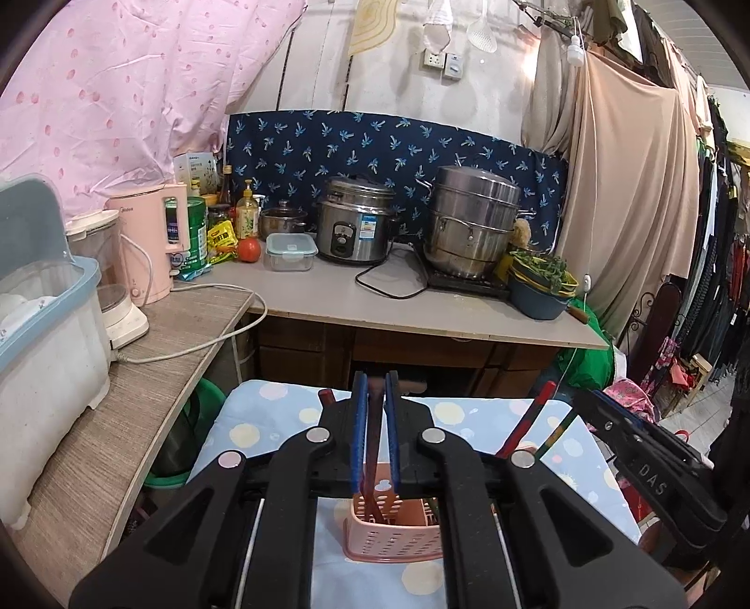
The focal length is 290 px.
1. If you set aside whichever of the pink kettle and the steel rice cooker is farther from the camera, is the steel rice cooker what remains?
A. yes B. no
B. no
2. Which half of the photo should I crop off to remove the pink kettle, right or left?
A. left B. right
A. left
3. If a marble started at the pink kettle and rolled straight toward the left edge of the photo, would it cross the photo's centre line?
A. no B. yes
A. no
